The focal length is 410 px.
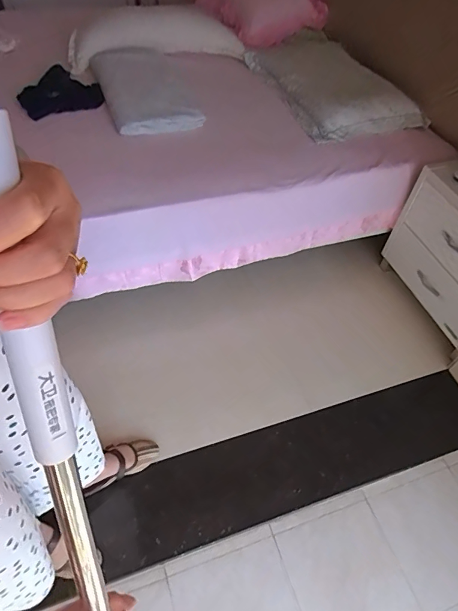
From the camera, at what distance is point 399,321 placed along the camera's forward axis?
1625mm

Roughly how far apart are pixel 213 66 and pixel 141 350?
131.8cm

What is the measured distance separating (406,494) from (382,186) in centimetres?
102.5

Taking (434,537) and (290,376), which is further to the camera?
(290,376)

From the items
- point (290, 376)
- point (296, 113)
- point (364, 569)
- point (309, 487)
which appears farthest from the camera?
point (296, 113)

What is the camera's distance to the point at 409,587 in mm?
1062

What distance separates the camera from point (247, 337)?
1.53m

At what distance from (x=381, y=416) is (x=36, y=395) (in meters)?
1.31

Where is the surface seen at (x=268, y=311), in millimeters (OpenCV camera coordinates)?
(163, 25, 1701)

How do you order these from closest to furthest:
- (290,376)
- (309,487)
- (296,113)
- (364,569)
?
1. (364,569)
2. (309,487)
3. (290,376)
4. (296,113)

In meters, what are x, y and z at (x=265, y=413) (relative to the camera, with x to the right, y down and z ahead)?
(0.118, 0.352, 1.336)

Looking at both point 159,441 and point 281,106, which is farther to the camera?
point 281,106

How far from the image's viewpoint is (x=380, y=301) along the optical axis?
1.68 m

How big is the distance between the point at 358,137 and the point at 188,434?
117.4cm

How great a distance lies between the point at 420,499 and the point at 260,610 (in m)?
0.56

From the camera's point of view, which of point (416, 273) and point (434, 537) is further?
point (416, 273)

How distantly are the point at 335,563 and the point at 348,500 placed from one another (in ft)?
0.57

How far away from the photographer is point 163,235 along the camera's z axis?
4.494 ft

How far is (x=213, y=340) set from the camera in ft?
4.88

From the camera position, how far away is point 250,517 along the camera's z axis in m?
1.15

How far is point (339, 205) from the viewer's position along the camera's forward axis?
146.2 centimetres

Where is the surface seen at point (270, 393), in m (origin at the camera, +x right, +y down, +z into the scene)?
(0.141, 0.296, 1.385)

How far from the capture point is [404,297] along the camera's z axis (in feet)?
5.37
